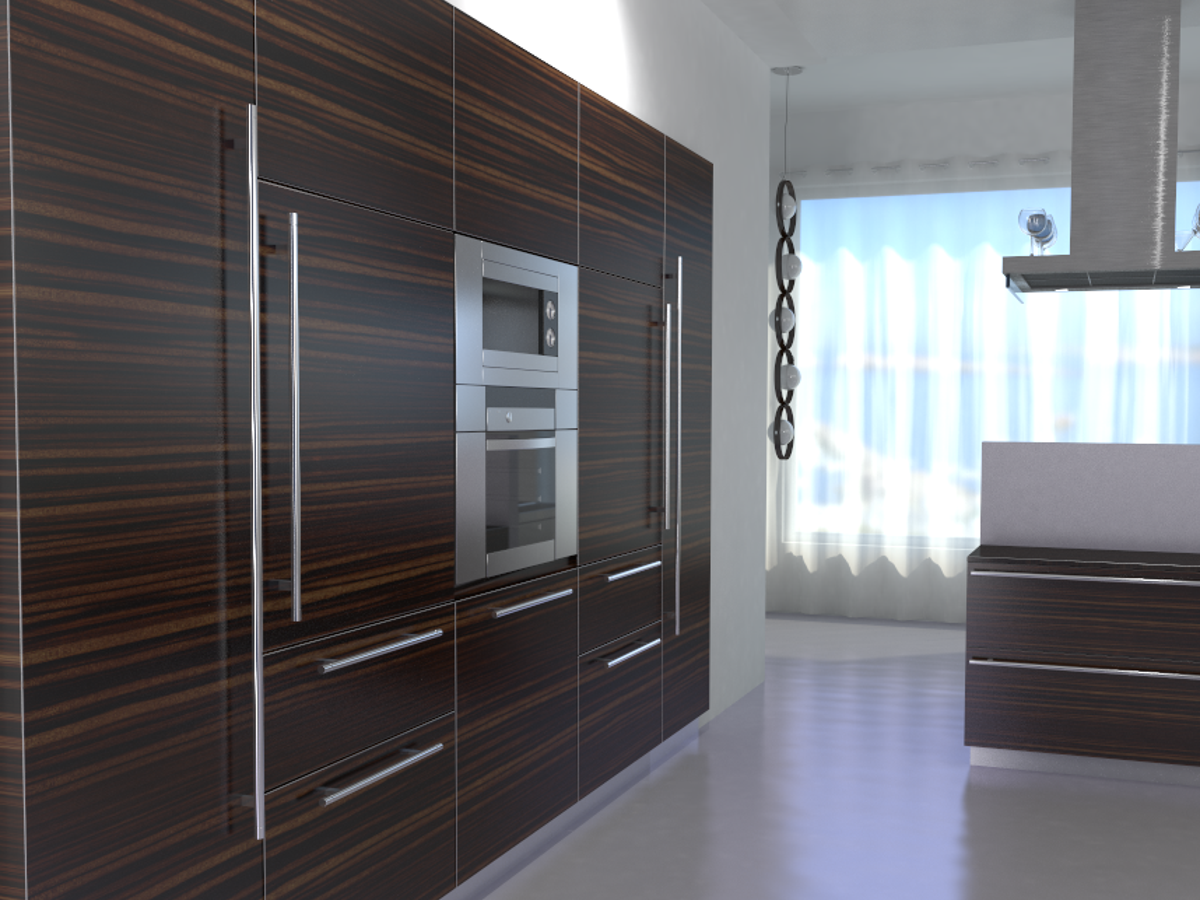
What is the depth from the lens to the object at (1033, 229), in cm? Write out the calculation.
Edges: (1035, 209), (1035, 256)
Actual span across the view ≈ 20.6 cm
Apparent span = 256 - 209 = 47 px
Focal length ≈ 1240 px
Distance = focal length · actual span / apparent span = 1240 · 20.6 / 47 = 543.5 cm
